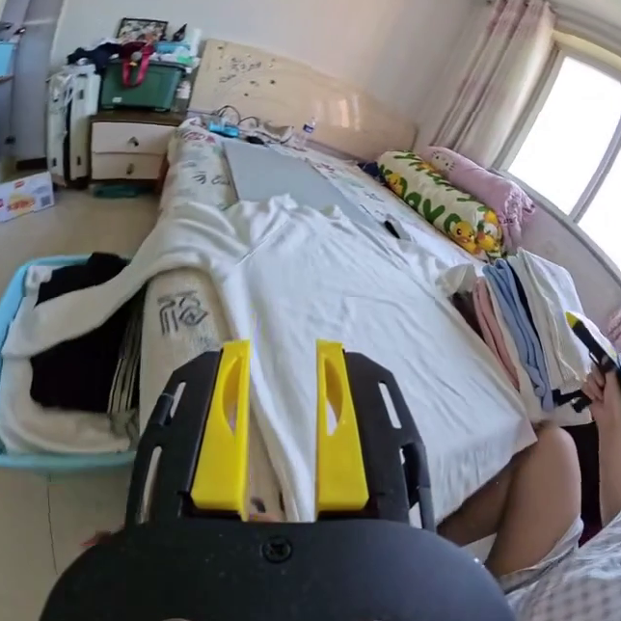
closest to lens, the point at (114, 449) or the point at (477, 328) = The point at (114, 449)
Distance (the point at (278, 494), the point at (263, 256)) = 32.4 cm
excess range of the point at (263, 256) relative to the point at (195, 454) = 34.2 cm
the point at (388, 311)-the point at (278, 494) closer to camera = The point at (278, 494)
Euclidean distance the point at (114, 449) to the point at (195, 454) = 36.6 cm
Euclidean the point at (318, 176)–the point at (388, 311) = 82.9 cm
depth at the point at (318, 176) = 104.2 cm
